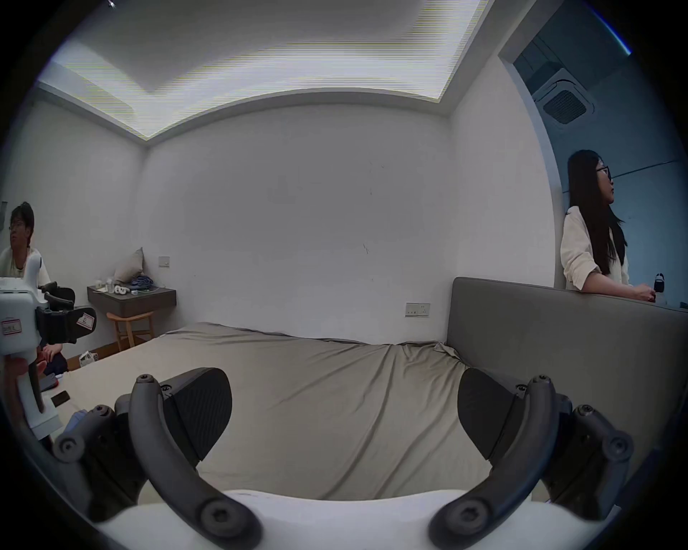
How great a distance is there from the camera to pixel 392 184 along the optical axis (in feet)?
4.298

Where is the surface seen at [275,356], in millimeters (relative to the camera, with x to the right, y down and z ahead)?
(-388, 456, 1056)

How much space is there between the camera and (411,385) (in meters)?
0.823

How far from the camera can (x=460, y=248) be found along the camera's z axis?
1.295 metres

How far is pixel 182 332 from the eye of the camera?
3.651ft

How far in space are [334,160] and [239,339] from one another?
1.406 metres

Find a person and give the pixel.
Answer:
[592,241]

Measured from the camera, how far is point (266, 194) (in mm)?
1345

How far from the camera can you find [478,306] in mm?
954

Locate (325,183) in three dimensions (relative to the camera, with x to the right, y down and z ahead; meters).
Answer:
(-0.126, -0.639, 1.327)

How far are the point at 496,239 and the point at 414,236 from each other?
55.6cm

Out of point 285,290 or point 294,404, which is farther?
point 285,290

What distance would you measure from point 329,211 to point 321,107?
92.7 cm

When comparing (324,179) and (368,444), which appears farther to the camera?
(324,179)

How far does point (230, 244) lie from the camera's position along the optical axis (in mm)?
1374

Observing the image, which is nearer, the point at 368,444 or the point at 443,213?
the point at 368,444

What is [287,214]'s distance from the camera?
4.422 feet

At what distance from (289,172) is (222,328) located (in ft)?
4.149
